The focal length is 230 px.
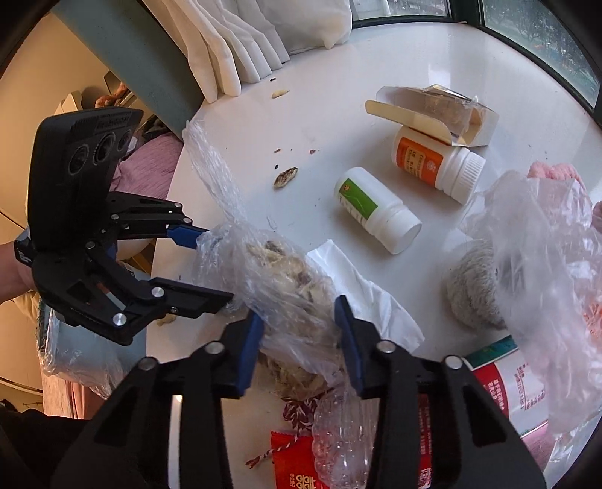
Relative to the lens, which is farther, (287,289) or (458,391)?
(287,289)

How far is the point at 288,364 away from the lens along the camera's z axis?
115mm

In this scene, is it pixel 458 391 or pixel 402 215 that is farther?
pixel 402 215

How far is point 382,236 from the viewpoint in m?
0.139

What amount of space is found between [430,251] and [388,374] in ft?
0.354

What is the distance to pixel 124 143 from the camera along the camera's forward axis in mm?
117

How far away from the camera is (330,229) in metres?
0.178

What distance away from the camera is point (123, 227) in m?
0.138

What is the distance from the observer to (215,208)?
0.239 m

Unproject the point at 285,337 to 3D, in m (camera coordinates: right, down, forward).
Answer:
(-0.007, 0.045, 0.112)

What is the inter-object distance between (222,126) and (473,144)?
34.2cm

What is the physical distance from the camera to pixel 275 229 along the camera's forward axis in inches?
7.74

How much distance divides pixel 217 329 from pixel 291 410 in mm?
91

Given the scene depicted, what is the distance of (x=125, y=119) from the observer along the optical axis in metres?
0.099

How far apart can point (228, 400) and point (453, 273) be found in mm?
189

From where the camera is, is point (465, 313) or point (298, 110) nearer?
point (465, 313)

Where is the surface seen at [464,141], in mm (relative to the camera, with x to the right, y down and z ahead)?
(112, -72, 113)
